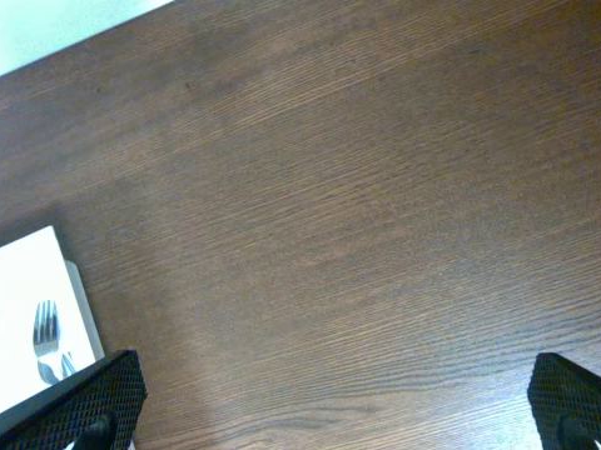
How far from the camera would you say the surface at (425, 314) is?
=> It's about 33.4 cm away.
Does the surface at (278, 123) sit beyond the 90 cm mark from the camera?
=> No
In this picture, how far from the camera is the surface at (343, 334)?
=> Around 34.7 cm.
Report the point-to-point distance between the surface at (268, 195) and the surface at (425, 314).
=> Somewhere around 17.1 cm.
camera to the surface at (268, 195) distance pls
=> Approximately 36.9 cm.
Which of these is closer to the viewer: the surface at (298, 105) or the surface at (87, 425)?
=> It's the surface at (87, 425).
